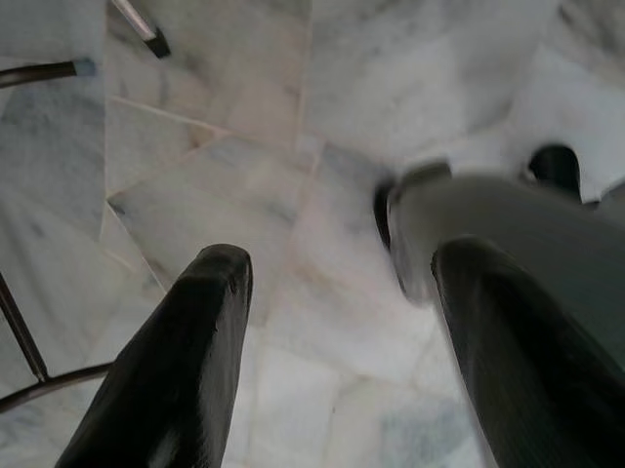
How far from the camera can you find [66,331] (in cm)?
73.7

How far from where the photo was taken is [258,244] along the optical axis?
65.2 cm

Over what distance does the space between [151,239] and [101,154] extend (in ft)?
0.527

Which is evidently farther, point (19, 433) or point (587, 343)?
point (19, 433)

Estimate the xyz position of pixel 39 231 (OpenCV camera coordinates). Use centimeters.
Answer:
(-48.7, -0.4, 69.4)

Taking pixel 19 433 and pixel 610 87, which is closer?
pixel 610 87

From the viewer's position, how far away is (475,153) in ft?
1.934

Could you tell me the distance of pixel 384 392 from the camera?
686 millimetres

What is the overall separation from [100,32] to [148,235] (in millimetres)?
323

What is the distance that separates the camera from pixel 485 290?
76 mm

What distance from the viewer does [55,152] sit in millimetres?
657

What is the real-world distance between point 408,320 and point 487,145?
0.982 feet

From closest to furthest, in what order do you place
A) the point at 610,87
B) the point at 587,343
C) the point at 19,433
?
the point at 587,343
the point at 610,87
the point at 19,433

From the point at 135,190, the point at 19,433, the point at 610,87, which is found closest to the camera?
the point at 610,87

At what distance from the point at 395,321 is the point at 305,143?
322mm

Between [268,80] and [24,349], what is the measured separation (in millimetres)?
543

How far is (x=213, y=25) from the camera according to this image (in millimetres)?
585

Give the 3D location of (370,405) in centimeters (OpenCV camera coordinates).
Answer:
(9.6, 30.1, 69.4)

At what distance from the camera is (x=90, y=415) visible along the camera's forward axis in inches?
2.52

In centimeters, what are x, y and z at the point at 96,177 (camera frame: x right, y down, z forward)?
(-36.7, -9.4, 66.0)

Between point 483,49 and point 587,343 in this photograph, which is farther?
point 483,49

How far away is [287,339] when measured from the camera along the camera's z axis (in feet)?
2.241

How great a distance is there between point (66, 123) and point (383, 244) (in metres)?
0.550
